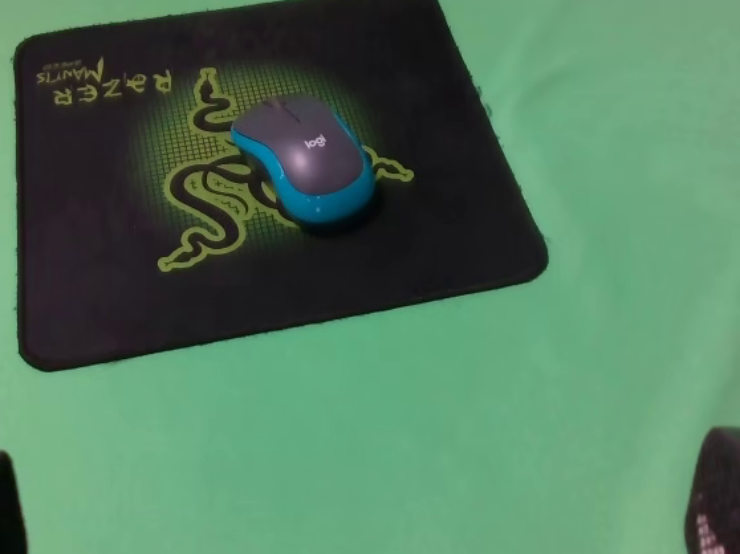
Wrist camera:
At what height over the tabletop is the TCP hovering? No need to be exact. 9 in
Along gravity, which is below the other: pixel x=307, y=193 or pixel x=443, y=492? pixel x=443, y=492
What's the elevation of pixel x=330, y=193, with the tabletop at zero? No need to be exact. 1 in
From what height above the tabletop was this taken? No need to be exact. 14 in
